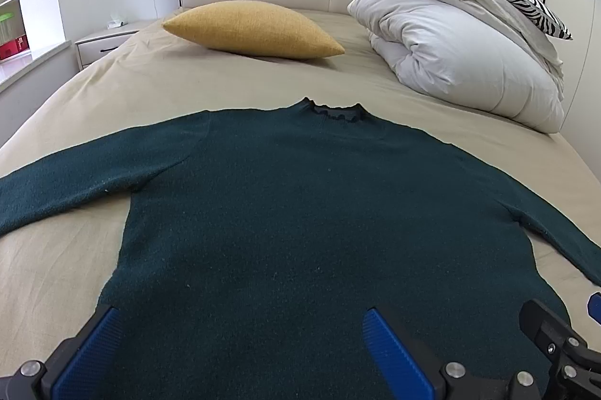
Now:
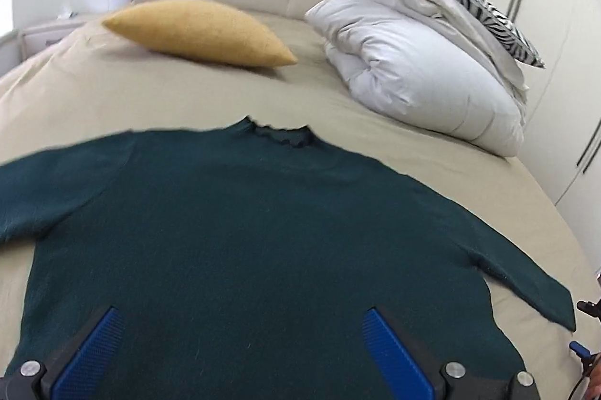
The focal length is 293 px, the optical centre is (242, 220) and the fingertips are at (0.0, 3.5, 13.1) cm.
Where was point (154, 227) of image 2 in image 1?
[235, 181]
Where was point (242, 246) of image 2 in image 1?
[309, 196]
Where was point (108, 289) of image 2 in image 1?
[199, 225]
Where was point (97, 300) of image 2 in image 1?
[187, 237]
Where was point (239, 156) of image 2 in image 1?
[302, 129]
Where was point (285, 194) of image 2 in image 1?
[344, 158]
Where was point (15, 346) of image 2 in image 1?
[110, 275]
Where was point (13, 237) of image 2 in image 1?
[110, 191]
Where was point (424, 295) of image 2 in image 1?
[470, 243]
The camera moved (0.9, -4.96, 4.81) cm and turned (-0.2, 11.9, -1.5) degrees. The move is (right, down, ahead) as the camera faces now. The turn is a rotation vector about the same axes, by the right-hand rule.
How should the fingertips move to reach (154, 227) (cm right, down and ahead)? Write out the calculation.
In image 1: (235, 181)
Lens distortion: small
With the camera's turn undone = (235, 181) rotated by (0.2, -11.9, 1.5) degrees = (174, 178)
Disparity in y = 178 - 227 = -49 px
Pixels from centre = 178 - 220 = -42 px
Depth = (focal length * move down - pixels from centre * move ahead) / disparity = (293 * (-4.96) - (-42) * 4.81) / (-49) = (-1453.28 - (-202.02)) / (-49) = -1251.26 / (-49) = 25.5 cm
Right of the camera ≈ -7.9 cm
Down from the camera ≈ 0.6 cm
From the fingertips = (right, down, depth) - fingertips = (-7.9, 0.6, 25.5) - (0.0, 3.5, 13.1) = (-7.9, -2.9, 12.4) cm
If I closed now, would that point be between the fingertips? no
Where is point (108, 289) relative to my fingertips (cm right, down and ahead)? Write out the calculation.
In image 1: (199, 225)
Lens distortion: too large to triangulate
Depth by eye ≈ 19.7 cm
Right of the camera ≈ -9.9 cm
Down from the camera ≈ 5.1 cm
From the fingertips = (right, down, depth) - fingertips = (-9.9, 5.1, 19.7) - (0.0, 3.5, 13.1) = (-9.9, 1.6, 6.6) cm
If I closed now, would that point be between the fingertips? no
